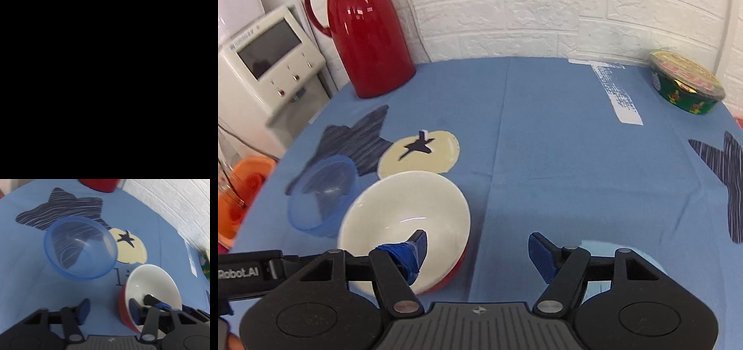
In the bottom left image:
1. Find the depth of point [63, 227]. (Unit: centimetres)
16.9
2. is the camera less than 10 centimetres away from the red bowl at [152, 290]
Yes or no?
No
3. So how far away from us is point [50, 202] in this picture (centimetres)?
23.6
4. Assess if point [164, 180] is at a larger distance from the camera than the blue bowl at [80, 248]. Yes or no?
Yes
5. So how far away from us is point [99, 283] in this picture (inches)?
7.6
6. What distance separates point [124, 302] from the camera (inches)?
5.5
